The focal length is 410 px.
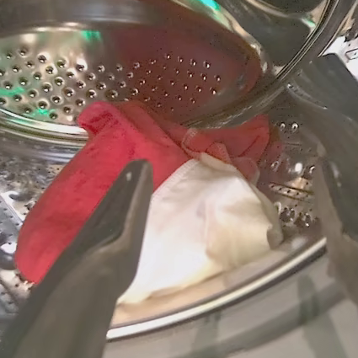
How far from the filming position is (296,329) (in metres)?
0.184

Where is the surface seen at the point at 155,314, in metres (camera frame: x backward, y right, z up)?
(-0.238, -0.012, -0.073)

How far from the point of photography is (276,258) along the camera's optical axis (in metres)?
0.224

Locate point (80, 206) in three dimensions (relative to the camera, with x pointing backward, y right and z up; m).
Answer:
(-0.280, -0.061, -0.017)

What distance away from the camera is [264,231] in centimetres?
23.9

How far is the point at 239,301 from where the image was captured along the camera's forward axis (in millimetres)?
221

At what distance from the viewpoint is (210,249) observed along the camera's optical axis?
0.245 metres

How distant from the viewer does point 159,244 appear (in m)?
0.248

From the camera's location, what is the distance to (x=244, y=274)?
0.231 metres

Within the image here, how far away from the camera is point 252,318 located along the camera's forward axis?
0.207 metres

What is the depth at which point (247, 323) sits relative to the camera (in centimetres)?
20.7
